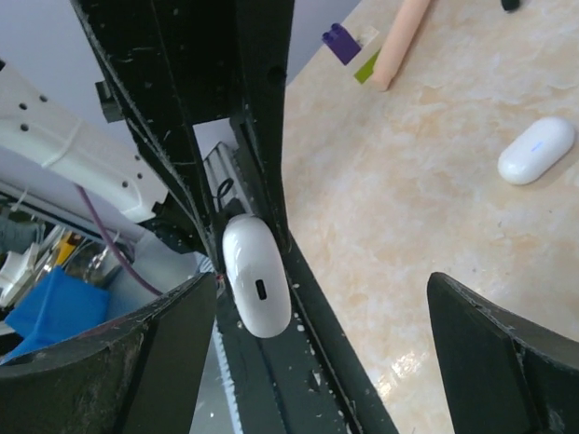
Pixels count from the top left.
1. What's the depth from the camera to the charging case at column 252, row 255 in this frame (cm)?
16.1 cm
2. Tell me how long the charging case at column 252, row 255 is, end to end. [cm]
5.3 cm
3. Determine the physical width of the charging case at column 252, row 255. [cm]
2.2 cm
